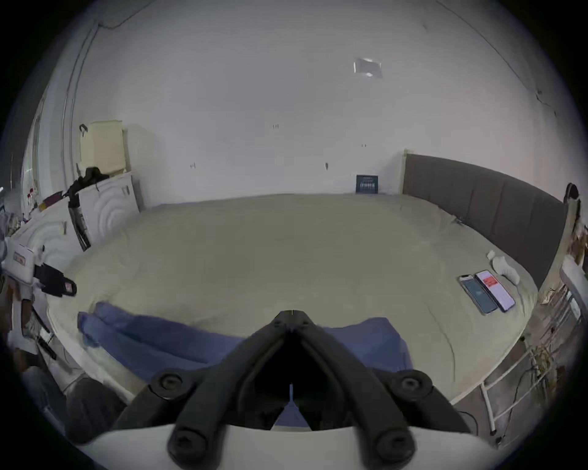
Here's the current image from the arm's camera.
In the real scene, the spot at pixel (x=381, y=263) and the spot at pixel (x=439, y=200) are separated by 69.2 cm, point to point.
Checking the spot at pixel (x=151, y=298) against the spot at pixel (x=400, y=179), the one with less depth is the spot at pixel (x=151, y=298).
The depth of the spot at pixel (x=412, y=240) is 50.2 cm.
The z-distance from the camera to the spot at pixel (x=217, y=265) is 43.8 cm.
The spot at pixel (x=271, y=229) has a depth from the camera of 63.3 cm.
